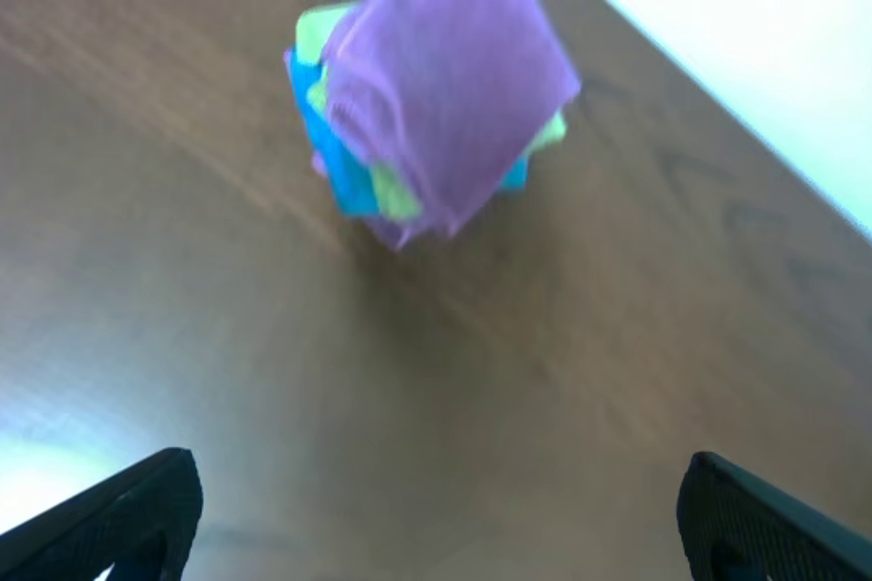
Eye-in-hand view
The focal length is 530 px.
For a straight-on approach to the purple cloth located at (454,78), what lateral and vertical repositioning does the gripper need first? Right 1.1 centimetres / up 5.1 centimetres
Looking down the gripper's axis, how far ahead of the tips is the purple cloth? 23.4 centimetres
